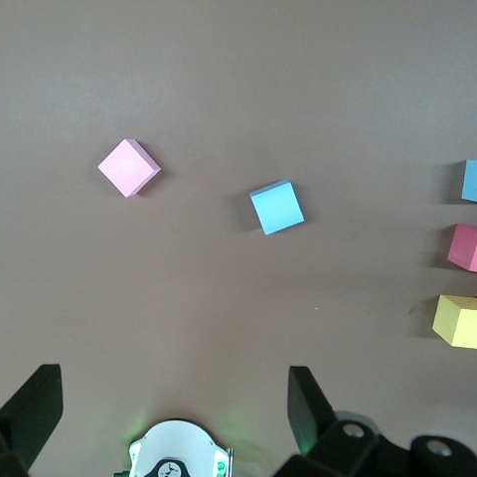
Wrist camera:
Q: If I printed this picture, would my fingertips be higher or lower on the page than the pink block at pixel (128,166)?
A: Lower.
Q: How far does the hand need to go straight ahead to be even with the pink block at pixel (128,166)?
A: 41 centimeters.
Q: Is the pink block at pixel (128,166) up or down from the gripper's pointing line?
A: Up.
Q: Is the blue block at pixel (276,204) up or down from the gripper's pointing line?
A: Up.
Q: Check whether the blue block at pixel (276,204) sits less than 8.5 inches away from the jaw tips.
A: nope
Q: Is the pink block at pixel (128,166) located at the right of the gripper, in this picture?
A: nope
